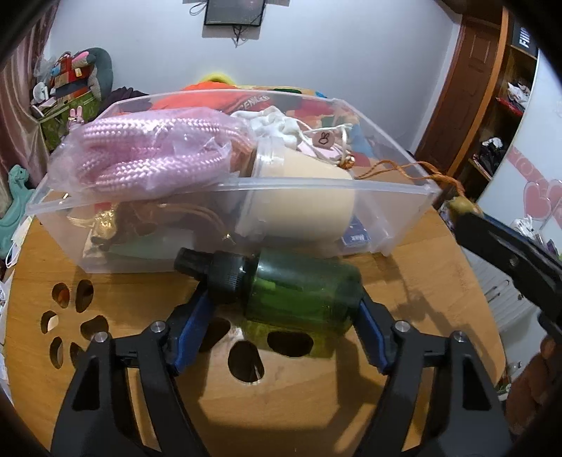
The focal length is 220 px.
Question: What is the depth value of the bin at [393, 191]? [cm]
Answer: 10.7

Question: Checking: how far is the spot at [313, 153] from my camera right now? [cm]
Answer: 16.9

Question: distance from camera to the spot at [226, 218]? [cm]
Answer: 10.1

